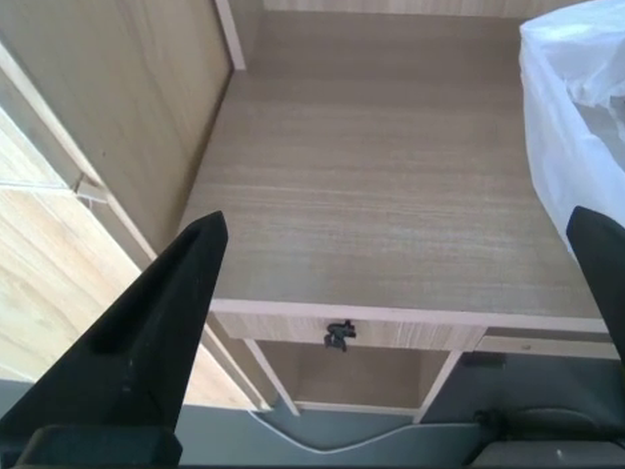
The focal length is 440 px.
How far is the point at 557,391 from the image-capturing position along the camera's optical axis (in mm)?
1013

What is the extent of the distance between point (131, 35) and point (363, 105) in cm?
26.5

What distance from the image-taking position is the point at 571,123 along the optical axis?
361 millimetres

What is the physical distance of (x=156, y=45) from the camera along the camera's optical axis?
431mm

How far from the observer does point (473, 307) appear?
15.22 inches

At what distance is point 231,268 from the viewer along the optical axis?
0.432 meters

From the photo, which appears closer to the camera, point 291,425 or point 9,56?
point 9,56

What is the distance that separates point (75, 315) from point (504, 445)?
90.7cm

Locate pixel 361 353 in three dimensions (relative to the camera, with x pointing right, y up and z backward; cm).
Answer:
(11.0, -26.7, -98.2)

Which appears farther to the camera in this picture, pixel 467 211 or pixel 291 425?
pixel 291 425

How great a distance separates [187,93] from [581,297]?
448 millimetres

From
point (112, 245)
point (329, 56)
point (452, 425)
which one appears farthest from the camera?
point (452, 425)

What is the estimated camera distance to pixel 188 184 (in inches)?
20.29

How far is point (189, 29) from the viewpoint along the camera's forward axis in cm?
48.9

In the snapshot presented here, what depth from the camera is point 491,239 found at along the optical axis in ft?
1.404

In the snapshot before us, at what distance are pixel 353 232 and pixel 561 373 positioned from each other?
2.912ft

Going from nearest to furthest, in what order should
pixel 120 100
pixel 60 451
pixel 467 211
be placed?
pixel 60 451 → pixel 120 100 → pixel 467 211

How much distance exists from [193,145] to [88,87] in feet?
0.578

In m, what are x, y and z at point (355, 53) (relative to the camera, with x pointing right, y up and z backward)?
(0.059, 0.246, -0.611)

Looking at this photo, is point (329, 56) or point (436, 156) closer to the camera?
point (436, 156)

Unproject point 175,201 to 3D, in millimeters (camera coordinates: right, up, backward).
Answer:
(-144, 34, -488)

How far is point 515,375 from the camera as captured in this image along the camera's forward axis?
1040 millimetres

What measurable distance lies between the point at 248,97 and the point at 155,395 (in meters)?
0.524
